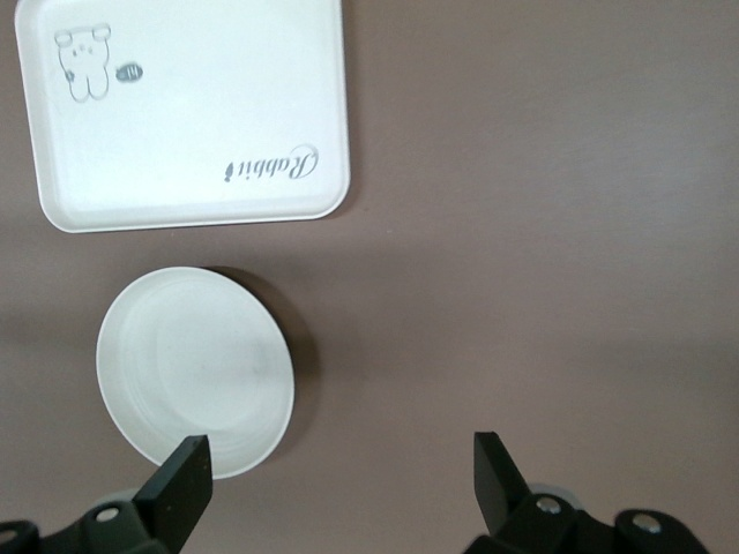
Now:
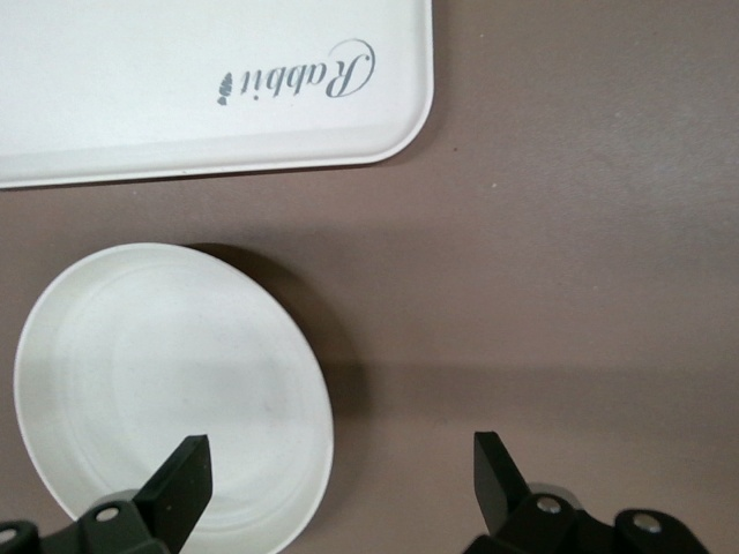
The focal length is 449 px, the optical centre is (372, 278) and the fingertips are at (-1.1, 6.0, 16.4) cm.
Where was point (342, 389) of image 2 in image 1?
[302, 358]
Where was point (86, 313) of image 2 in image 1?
[140, 311]
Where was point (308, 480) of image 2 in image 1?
[279, 417]
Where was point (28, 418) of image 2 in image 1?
[103, 379]
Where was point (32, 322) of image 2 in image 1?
[107, 319]
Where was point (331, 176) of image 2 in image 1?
[294, 225]
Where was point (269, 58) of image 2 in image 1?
[255, 154]
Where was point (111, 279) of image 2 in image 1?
[157, 289]
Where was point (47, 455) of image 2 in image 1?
[115, 402]
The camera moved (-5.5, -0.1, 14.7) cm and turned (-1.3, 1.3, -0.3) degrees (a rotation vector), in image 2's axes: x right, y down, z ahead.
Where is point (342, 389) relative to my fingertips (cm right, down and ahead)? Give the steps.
Same point in image 1: (302, 358)
Lens distortion: small
Without the rotation = (302, 358) rotated by (1.3, -1.3, 0.3) degrees = (291, 347)
Parallax in x = 291 - 342 = -51 px
Pixels from centre = 291 - 372 = -81 px
Depth = (focal length · move right - pixels from centre · move ahead) / parallax = (449 · (-5.5) - (-81) · 14.7) / (-51) = (-2469.5 - (-1190.7)) / (-51) = -1278.8 / (-51) = 25.1 cm
Right of the camera = (x - centre x) · depth / focal length = (342 - 372) · 25.1 / 449 = -1.7 cm
Down from the camera = (y - centre y) · depth / focal length = (389 - 278) · 25.1 / 449 = 6.2 cm
From the fingertips = (right, down, depth) - fingertips = (-1.7, 6.2, 25.1) - (-1.1, 6.0, 16.4) = (-0.6, 0.2, 8.7) cm
Would the fingertips close on that exact spot? no
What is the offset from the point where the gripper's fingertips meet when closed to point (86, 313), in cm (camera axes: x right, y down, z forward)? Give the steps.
Same point in image 1: (140, 311)
Lens distortion: small
Without the rotation = (140, 311) rotated by (1.3, -1.3, 0.3) degrees = (127, 300)
Parallax in x = 127 - 86 = 41 px
Pixels from centre = 127 - 372 = -245 px
Depth = (focal length · move right - pixels from centre · move ahead) / parallax = (449 · (-5.5) - (-245) · 14.7) / 41 = (-2469.5 - (-3601.5)) / 41 = 1132 / 41 = 27.6 cm
Right of the camera ≈ -17.8 cm
Down from the camera ≈ 2.2 cm
From the fingertips = (right, down, depth) - fingertips = (-17.8, 2.2, 27.6) - (-1.1, 6.0, 16.4) = (-16.7, -3.8, 11.2) cm
Would the fingertips close on that exact spot? no
